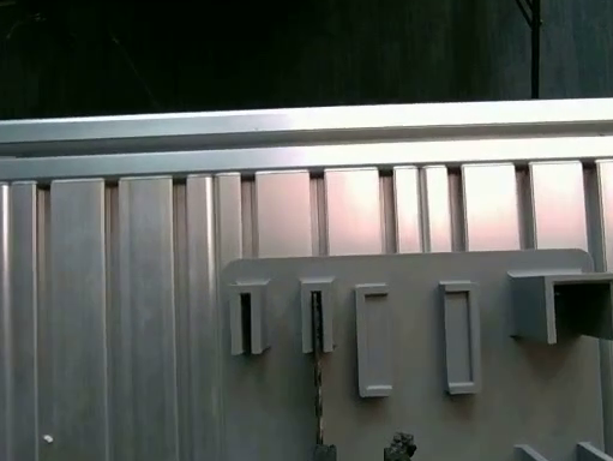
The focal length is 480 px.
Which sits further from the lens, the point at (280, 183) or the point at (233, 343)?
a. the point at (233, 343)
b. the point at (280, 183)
b
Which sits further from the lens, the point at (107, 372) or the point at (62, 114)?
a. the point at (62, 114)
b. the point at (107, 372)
a
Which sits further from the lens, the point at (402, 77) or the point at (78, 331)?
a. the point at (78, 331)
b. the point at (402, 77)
b
